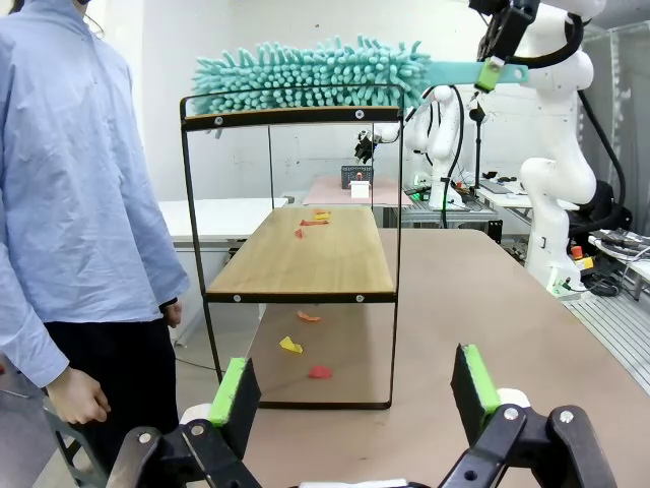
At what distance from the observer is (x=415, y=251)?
0.951m

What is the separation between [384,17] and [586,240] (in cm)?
299.9

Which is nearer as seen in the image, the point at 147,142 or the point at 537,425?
the point at 537,425

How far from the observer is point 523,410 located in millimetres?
89

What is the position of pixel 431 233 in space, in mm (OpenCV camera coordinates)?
(325, -50, 1099)

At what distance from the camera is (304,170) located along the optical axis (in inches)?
141.80

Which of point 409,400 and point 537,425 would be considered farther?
point 409,400

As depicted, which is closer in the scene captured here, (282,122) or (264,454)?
(282,122)

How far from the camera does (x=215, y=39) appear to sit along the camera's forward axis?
106.04 inches

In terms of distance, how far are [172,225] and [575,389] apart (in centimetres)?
134.0

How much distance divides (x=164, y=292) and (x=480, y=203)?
6.728 feet

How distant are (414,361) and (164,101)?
204.1 centimetres

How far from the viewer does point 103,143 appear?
19.10 inches

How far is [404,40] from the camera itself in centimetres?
319.3

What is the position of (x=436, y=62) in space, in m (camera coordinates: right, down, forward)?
(0.132, -0.223, 0.387)

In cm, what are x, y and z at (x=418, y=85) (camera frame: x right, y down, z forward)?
(10.8, -19.0, 38.9)

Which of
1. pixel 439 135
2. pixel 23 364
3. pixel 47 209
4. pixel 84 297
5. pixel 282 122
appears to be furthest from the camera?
pixel 439 135

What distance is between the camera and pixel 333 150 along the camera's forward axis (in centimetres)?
354.6

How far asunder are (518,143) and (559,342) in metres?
3.539

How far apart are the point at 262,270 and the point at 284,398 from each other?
0.167 meters

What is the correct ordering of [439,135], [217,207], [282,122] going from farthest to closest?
[439,135] → [217,207] → [282,122]

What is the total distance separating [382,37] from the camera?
10.457 ft

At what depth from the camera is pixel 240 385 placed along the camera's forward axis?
0.117 metres
